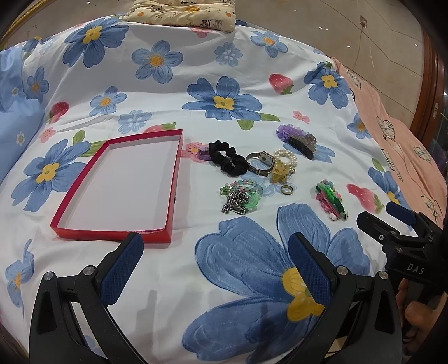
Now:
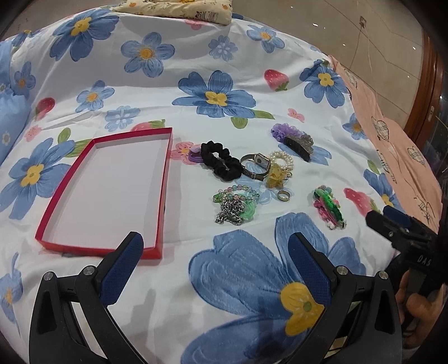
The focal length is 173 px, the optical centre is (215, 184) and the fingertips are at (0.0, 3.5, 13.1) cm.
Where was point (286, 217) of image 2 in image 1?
[287, 207]
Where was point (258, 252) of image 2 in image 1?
[261, 237]
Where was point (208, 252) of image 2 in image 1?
[214, 235]
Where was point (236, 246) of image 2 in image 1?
[239, 230]
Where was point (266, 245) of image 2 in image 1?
[269, 231]
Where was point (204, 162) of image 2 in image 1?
[212, 160]
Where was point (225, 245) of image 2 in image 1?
[229, 230]
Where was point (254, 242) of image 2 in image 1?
[256, 227]
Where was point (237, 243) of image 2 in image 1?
[241, 228]
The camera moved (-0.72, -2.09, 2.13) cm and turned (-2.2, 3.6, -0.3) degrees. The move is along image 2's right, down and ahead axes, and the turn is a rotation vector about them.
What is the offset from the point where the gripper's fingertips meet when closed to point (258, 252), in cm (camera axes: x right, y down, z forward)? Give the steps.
Match in image 1: (261, 237)
Lens distortion: too large to triangulate
Depth by eye: about 18.2 cm
Right of the camera: about 4.9 cm
Down from the camera: about 7.8 cm
Offset = (right, down, depth) - fingertips = (4.9, 7.8, 18.2) - (0.0, 3.5, 13.1) = (4.9, 4.3, 5.1) cm
Between the fingers? no
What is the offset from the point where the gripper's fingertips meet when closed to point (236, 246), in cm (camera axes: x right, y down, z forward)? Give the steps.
Match in image 1: (239, 230)
Lens distortion: small
Without the rotation = (239, 230) rotated by (2.2, -3.6, 0.3) degrees = (228, 223)
Parallax in y = 223 - 246 = -23 px
Pixels from centre = 223 - 184 = 39 px
Depth = (focal length * move down - pixels from centre * move ahead) / parallax = (173 * (-2.09) - 39 * 2.13) / (-23) = (-361.57 - 83.07) / (-23) = -444.64 / (-23) = 19.3 cm
Right of the camera: about 2.4 cm
Down from the camera: about 7.3 cm
Offset = (right, down, depth) - fingertips = (2.4, 7.3, 19.3) - (0.0, 3.5, 13.1) = (2.4, 3.8, 6.2) cm
Between the fingers? no
